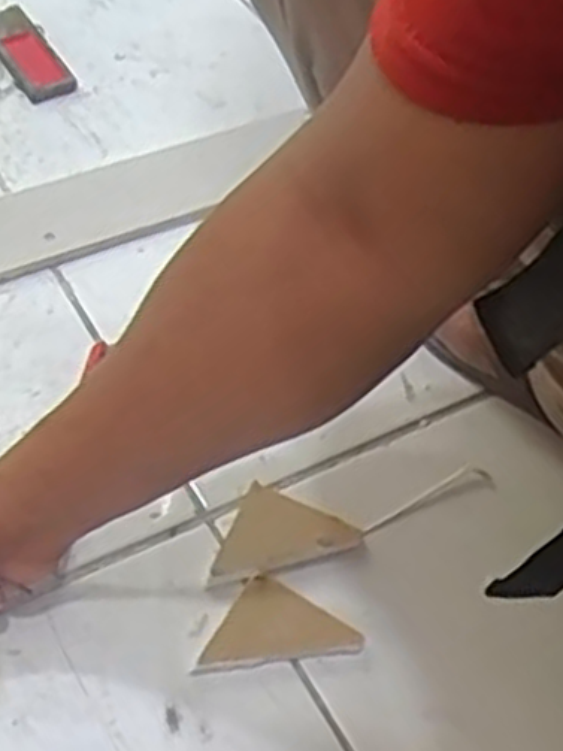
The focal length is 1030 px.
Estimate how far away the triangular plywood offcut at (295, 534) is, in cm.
60.7
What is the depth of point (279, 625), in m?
0.566
